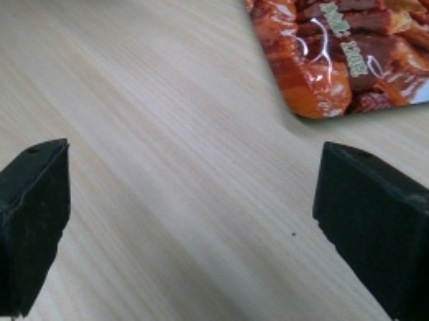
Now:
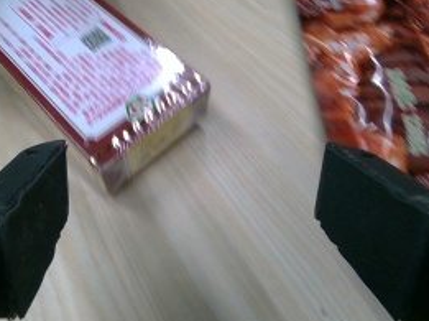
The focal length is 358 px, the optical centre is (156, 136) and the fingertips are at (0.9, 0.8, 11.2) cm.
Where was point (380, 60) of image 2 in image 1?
out of view
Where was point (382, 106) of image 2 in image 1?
[321, 38]
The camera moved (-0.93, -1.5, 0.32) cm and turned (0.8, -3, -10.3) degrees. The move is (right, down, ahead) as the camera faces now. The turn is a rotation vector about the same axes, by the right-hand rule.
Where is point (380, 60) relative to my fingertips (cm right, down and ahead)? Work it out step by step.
Match in image 1: out of view, so can't triangulate
Depth: about 17.5 cm
Right of the camera: about 11.1 cm
Down from the camera: about -3.8 cm
Offset = (right, down, depth) - fingertips = (11.1, -3.8, 17.5) - (0.9, 0.8, 11.2) = (10.2, -4.6, 6.3) cm
If I closed now, would that point be between the fingertips? no
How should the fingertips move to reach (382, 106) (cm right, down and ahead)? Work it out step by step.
Match in image 1: (321, 38)
Lens distortion: small
With the camera's turn undone = (321, 38) rotated by (-0.8, 3, 10.3) degrees = (359, 74)
Shift in y = 74 - 106 = -32 px
Pixels from centre = 74 - 136 = -62 px
Depth = (focal length * move down - pixels from centre * move ahead) / shift = (358 * (-1.5) - (-62) * 0.32) / (-32) = (-537 - (-19.84)) / (-32) = -517.16 / (-32) = 16.2 cm
Right of the camera = (x - centre x) * depth / focal length = (382 - 156) * 16.2 / 358 = 10.2 cm
Down from the camera = (y - centre y) * depth / focal length = (106 - 136) * 16.2 / 358 = -1.4 cm
Offset = (right, down, depth) - fingertips = (10.2, -1.4, 16.2) - (0.9, 0.8, 11.2) = (9.3, -2.2, 5.0) cm
If I closed now, would that point be between the fingertips? no
